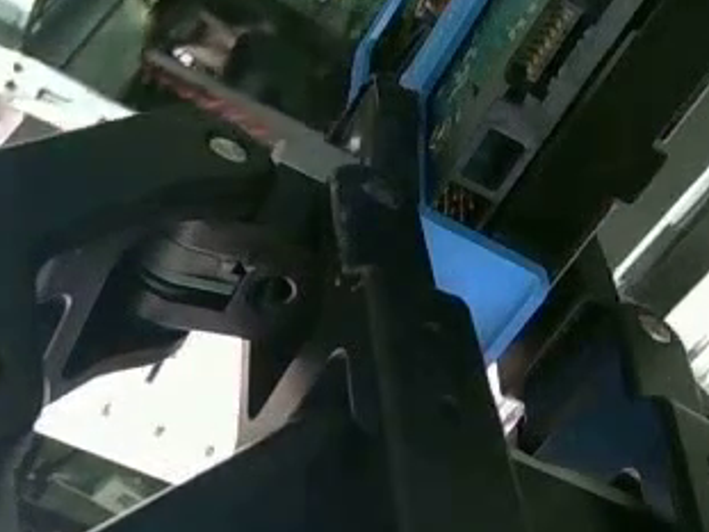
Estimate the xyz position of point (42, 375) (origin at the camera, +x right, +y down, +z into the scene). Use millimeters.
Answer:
(-25, 9, 75)

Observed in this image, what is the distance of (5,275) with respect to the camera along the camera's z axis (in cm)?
8.2

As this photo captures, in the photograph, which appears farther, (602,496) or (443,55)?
(443,55)

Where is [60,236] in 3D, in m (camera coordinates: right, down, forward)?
(-0.028, -0.003, 0.089)

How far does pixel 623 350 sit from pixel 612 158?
0.027 meters

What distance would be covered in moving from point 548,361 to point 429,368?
0.052 m

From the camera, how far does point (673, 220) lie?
32.6 centimetres

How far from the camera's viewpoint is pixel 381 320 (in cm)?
9.1

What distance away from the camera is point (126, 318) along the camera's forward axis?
10.8 centimetres

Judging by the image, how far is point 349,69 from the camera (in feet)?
1.273

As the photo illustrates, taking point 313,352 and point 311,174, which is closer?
point 313,352

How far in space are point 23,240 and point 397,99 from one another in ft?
0.247

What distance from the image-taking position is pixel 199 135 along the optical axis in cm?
11.2

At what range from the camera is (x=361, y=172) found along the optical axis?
0.397 ft

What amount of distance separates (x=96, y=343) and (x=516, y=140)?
62 millimetres

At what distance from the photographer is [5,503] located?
75mm

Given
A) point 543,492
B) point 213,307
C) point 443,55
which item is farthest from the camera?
point 443,55

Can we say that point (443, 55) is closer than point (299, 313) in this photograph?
No

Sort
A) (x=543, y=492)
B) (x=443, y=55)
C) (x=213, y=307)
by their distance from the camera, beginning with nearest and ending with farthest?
(x=543, y=492) < (x=213, y=307) < (x=443, y=55)

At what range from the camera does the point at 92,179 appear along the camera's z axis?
0.319ft

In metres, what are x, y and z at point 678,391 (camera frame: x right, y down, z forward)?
(0.042, 0.016, 0.115)

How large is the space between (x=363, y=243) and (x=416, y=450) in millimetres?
33
